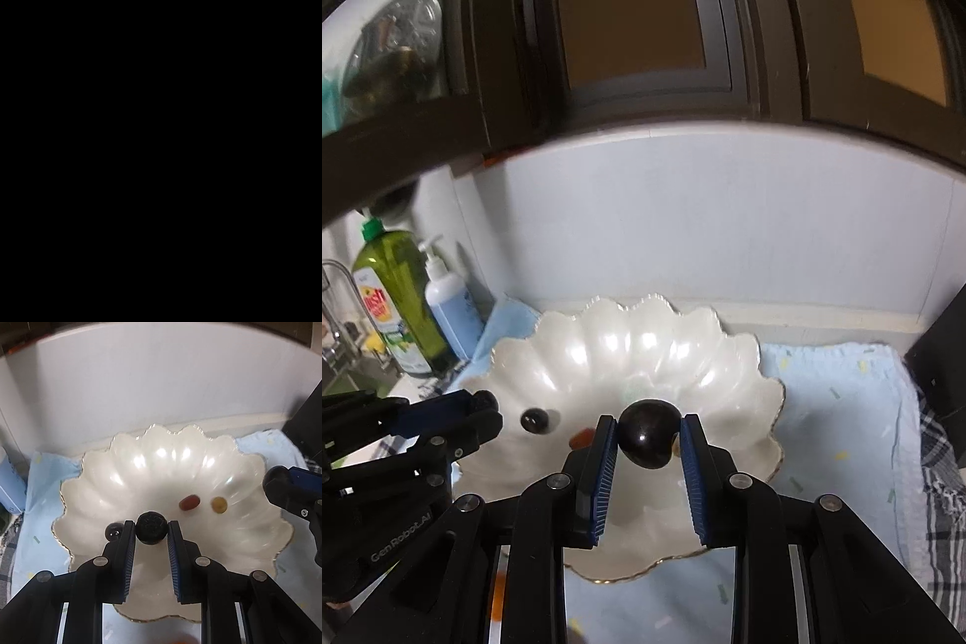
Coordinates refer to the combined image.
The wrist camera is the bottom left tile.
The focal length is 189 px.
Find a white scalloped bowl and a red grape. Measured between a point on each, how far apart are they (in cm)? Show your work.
White scalloped bowl: pixel (98, 484), depth: about 27.0 cm
Red grape: pixel (189, 502), depth: about 25.7 cm
Difference across the image: about 13.3 cm
Depth difference = 27.0 - 25.7 = 1.3 cm
Distance = sqrt(difference across the image^2 + depth difference^2) = sqrt(13.3^2 + 1.3^2) = 13.4 cm
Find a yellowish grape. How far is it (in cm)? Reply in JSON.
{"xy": [219, 504], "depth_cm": 24.6}
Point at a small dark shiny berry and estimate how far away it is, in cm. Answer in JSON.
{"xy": [113, 530], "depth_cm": 22.4}
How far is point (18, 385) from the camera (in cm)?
19.9
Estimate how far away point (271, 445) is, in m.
0.338
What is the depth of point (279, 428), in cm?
39.0
